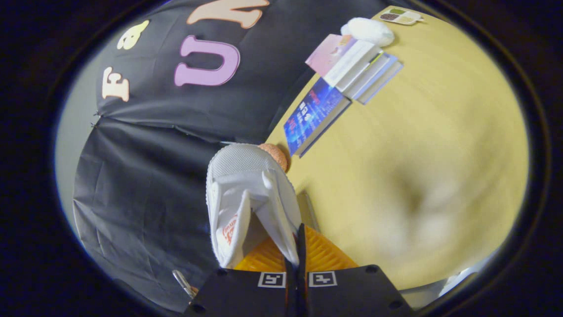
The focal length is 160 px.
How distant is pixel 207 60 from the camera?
53.9 cm

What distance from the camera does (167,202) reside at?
0.594 m

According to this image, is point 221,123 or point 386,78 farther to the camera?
point 221,123

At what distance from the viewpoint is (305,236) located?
0.378 feet

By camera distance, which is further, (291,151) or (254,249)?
(291,151)

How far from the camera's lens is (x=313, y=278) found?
57 mm

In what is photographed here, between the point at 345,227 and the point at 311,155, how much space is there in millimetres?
265

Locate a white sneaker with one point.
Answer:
(245, 195)

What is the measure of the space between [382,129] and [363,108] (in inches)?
3.44

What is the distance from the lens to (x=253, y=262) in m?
0.082

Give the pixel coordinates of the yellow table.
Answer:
(445, 170)

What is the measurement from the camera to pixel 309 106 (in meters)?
0.486

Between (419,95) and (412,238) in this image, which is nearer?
(412,238)

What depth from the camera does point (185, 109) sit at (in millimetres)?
737

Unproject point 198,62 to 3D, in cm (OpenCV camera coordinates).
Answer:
(-38.7, -50.3, 53.5)

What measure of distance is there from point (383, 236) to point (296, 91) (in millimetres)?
769

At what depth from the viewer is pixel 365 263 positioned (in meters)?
0.238

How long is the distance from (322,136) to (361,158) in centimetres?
15.9

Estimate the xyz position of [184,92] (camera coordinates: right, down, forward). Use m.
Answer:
(-0.503, -0.391, 0.662)
